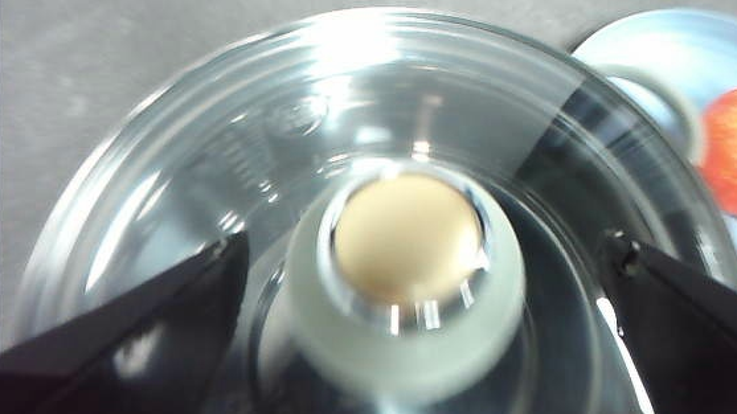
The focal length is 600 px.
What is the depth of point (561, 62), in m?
0.253
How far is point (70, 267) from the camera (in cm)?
20.5
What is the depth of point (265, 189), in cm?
26.5
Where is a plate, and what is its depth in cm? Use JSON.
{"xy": [709, 53], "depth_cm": 42.5}
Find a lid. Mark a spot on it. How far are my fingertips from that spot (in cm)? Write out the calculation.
Where the fingertips would meet: at (426, 247), depth ≈ 13.3 cm
Lid: at (424, 171), depth ≈ 16.5 cm
Forward = object depth − fingertip depth = 16.5 − 13.3 = 3.2 cm
Right of the fingertips ≈ -0.1 cm
Down from the fingertips ≈ -1.4 cm
Straight-line distance = √(forward² + right² + down²) = √(3.2² + (-0.1)² + (-1.4)²) = 3.5 cm
